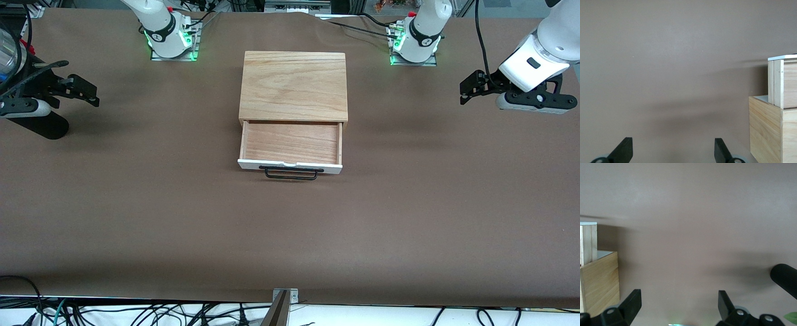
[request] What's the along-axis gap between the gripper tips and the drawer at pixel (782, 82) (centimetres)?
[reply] 23.1 cm.
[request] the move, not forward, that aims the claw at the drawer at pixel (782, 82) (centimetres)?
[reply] Right: 29.1 cm, up: 5.7 cm.
